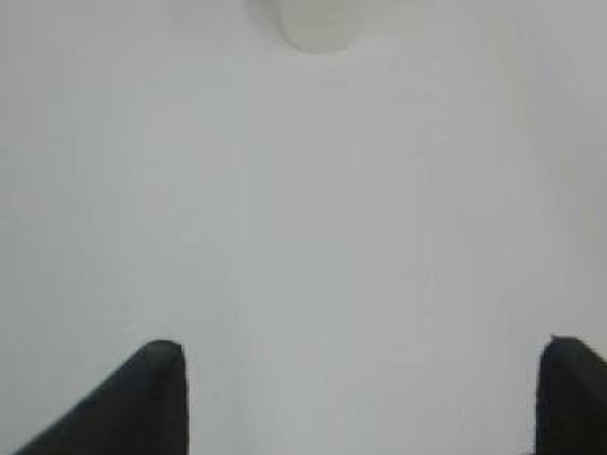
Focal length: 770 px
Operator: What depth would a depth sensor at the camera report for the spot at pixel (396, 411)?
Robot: 36.5 cm
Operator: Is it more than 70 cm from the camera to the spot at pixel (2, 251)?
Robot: nope
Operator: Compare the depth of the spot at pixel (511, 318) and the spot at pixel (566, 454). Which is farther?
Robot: the spot at pixel (511, 318)
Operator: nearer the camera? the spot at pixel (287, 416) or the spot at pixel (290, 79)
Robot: the spot at pixel (287, 416)
